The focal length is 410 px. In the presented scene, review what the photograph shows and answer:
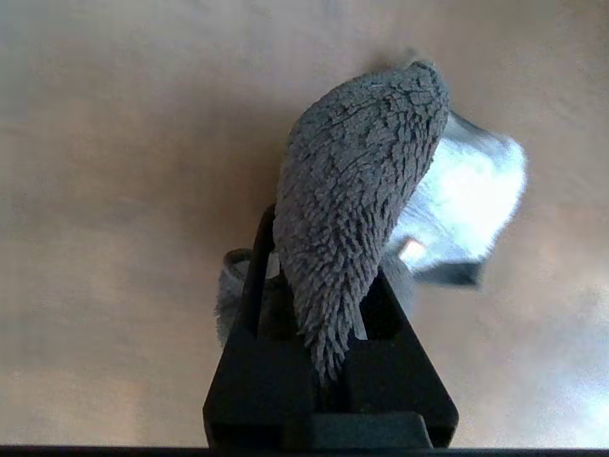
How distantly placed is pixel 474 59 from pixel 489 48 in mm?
11

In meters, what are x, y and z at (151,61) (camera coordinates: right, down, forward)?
(-0.058, -0.063, 0.151)

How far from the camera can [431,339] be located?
27.7 cm

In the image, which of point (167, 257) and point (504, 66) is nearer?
point (167, 257)

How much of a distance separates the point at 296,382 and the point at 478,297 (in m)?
0.241

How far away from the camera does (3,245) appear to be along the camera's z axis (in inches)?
5.74

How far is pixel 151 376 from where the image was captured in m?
0.193

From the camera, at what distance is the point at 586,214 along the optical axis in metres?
0.312

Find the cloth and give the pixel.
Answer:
[360,190]

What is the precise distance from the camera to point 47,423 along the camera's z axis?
0.574 feet

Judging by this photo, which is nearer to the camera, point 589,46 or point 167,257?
point 167,257

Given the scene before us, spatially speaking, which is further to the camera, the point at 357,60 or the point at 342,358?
the point at 357,60

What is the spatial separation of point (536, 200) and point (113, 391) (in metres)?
0.277

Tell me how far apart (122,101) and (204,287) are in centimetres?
8.8

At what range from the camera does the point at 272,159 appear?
186mm

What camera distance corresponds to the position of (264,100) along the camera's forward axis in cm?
17.6

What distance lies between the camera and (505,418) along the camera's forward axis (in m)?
0.355

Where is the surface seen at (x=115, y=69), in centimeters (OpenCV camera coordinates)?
(-6.9, -5.8, 14.6)
